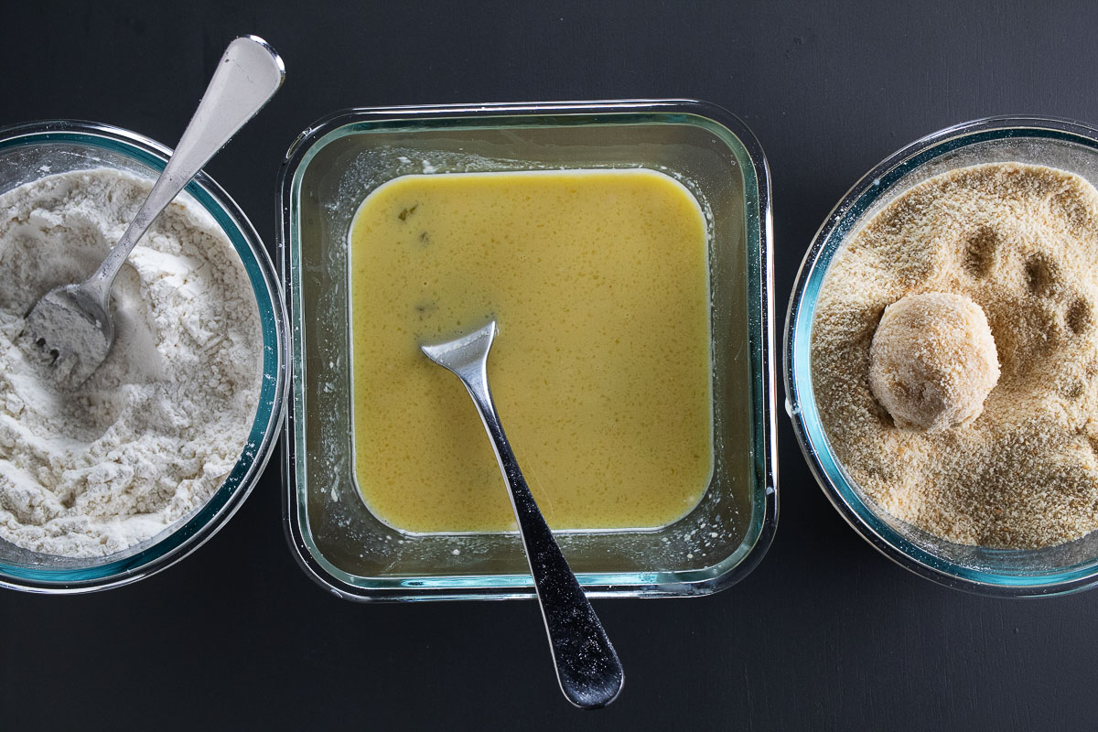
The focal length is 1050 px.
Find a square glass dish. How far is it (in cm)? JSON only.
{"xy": [511, 148], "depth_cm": 36.1}
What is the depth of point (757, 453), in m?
0.35
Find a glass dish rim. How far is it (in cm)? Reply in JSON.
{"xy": [757, 345], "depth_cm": 34.3}
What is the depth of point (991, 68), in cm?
38.1
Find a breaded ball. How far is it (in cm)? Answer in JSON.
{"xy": [932, 360], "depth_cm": 31.7}
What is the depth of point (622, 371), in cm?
36.4
